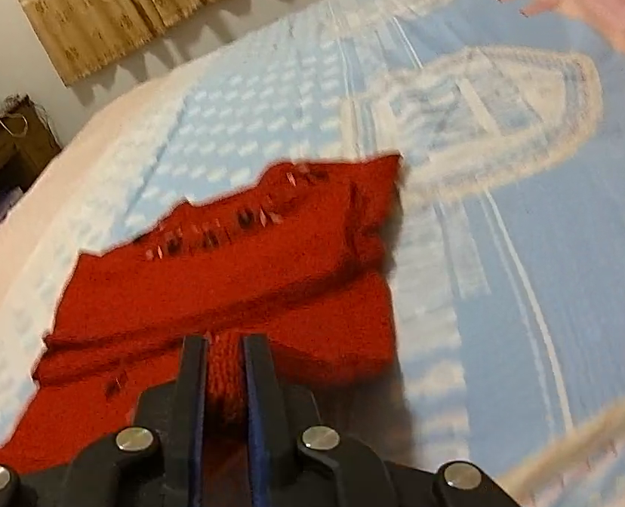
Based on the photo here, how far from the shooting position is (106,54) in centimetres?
211.8

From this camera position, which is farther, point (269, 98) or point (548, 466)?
point (269, 98)

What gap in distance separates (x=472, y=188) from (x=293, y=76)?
0.546 metres

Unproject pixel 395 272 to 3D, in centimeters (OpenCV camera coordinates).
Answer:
(6.4, 1.5, 35.3)

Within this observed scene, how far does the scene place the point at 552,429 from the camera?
19.1 centimetres

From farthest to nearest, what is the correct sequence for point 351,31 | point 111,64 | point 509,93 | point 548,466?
point 111,64
point 351,31
point 509,93
point 548,466

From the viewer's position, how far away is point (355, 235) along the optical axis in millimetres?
363

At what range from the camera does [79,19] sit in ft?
6.498

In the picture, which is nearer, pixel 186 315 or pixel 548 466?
pixel 548 466

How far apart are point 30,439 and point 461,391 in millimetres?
360

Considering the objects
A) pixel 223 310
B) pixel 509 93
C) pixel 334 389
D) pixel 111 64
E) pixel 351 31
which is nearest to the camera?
pixel 334 389

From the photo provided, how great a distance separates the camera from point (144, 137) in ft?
3.090

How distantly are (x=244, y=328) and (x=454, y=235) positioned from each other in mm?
181

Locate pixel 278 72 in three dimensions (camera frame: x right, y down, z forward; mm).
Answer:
(-60, -365, 889)

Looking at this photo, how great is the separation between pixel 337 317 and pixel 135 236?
36.9cm

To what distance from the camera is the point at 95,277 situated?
0.509m

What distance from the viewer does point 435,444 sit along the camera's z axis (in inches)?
8.50

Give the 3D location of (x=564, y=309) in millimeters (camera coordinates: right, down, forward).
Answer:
(151, 34, 245)

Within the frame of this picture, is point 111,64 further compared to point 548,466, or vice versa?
point 111,64

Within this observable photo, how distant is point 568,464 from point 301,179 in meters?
0.404

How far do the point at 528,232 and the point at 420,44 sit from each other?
489 mm

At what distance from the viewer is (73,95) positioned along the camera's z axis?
2.324 metres

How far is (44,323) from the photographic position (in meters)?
0.537
